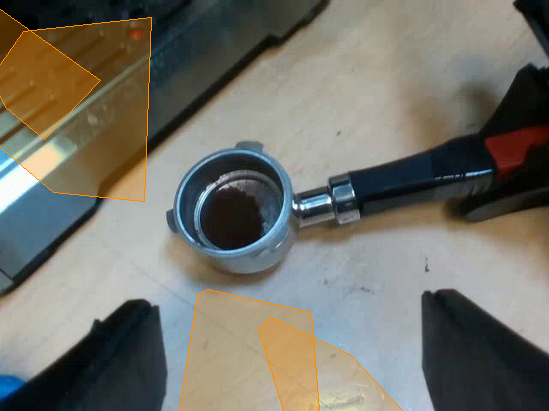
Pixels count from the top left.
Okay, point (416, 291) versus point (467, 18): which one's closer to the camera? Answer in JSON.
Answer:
{"estimate": "point (416, 291)"}
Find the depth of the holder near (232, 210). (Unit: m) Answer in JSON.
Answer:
{"estimate_m": 0.281}
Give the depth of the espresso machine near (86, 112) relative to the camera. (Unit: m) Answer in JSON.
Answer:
{"estimate_m": 0.265}
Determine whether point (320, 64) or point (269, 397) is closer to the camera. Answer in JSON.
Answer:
{"estimate": "point (269, 397)"}
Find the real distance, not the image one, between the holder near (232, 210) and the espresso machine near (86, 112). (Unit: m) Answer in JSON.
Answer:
{"estimate_m": 0.089}
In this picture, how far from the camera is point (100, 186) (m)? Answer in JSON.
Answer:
{"estimate_m": 0.283}
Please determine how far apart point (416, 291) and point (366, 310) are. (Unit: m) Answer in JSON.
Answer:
{"estimate_m": 0.031}
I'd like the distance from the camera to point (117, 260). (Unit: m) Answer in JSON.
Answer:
{"estimate_m": 0.285}
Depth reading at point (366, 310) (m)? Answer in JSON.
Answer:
{"estimate_m": 0.279}
